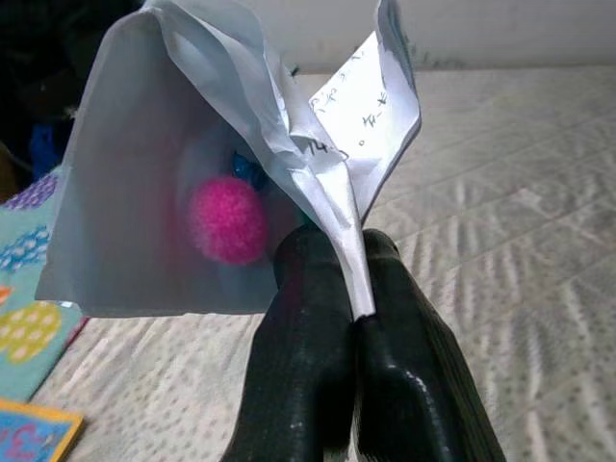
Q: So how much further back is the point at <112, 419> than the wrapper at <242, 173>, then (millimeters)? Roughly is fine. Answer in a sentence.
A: The point at <112, 419> is 360 millimeters farther back.
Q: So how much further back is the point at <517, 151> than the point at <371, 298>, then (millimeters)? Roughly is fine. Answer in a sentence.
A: The point at <517, 151> is 718 millimeters farther back.
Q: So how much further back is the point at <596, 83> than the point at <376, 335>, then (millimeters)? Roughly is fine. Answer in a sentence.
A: The point at <596, 83> is 901 millimeters farther back.
